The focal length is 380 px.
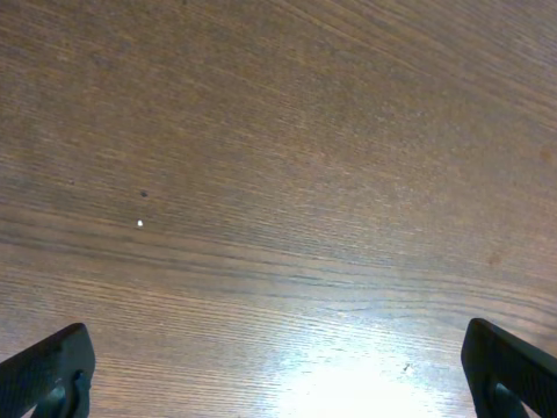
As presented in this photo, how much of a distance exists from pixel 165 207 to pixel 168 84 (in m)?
0.068

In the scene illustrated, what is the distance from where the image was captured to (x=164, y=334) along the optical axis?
0.226m

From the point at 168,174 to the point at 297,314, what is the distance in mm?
122

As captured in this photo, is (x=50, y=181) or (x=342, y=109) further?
(x=342, y=109)

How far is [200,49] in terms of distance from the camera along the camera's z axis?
20.9 cm

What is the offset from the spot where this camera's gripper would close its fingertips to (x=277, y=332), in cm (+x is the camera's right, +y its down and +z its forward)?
(0.0, 4.7, 15.2)

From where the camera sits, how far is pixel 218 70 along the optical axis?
213 mm

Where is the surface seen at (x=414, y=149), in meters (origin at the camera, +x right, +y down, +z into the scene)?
(0.094, -0.041, 0.258)

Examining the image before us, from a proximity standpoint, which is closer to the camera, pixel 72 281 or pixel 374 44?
pixel 72 281

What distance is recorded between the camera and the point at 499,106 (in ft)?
0.898

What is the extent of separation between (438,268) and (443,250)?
1.4cm

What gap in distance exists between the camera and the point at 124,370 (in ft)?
0.728

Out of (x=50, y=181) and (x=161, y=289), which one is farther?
(x=161, y=289)

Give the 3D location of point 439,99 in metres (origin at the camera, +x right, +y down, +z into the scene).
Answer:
(0.111, -0.076, 0.258)

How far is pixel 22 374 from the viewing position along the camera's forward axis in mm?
70

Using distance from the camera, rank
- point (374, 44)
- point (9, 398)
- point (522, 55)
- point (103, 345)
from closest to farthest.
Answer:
point (9, 398), point (103, 345), point (374, 44), point (522, 55)

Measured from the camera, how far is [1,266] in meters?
0.196

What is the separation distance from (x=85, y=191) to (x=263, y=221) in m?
0.101

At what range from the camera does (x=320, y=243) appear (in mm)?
247

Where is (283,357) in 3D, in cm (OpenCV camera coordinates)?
(0.3, 9.9, 25.1)

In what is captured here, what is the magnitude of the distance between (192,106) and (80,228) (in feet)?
0.296

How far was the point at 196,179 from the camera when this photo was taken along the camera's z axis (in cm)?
21.8

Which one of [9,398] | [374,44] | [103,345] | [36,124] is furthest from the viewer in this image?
[374,44]

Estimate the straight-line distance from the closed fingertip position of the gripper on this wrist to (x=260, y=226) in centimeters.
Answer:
14.1

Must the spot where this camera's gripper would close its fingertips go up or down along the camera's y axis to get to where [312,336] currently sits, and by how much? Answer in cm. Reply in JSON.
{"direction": "down", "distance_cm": 5.2}

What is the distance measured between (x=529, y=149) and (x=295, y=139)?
19.2 cm

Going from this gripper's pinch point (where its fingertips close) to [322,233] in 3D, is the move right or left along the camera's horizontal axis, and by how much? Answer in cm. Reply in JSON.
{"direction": "right", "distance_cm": 2.9}
